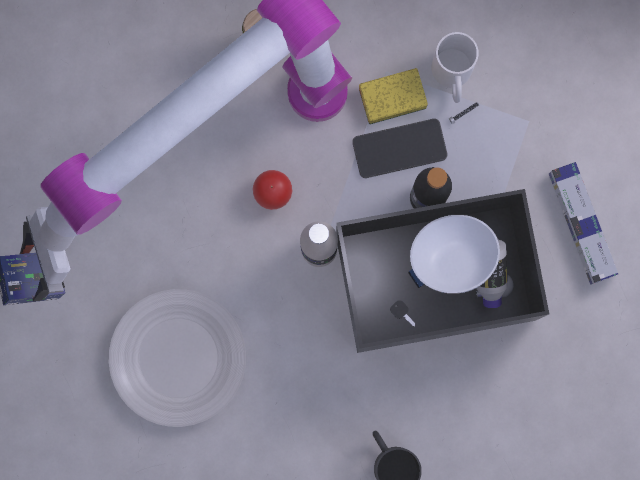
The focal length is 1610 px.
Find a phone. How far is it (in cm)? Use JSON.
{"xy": [399, 148], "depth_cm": 268.6}
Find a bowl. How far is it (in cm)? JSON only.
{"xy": [455, 254], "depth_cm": 254.6}
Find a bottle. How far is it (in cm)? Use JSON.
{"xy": [430, 188], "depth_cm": 248.9}
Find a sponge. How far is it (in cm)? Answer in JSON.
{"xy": [393, 96], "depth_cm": 267.0}
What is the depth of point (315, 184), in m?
2.69
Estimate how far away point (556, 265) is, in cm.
267.2
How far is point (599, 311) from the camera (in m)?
2.66
